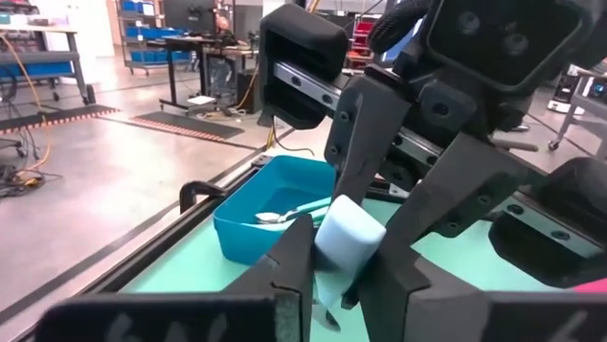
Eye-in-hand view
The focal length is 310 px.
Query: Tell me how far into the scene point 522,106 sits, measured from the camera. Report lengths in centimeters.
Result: 12.3
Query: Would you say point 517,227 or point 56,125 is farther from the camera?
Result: point 56,125
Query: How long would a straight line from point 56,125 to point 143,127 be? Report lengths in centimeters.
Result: 89.1
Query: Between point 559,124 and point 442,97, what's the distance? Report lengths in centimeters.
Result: 480.4
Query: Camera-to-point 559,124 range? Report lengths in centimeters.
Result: 376.1
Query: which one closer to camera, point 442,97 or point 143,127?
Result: point 442,97
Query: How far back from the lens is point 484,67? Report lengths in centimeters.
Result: 11.8
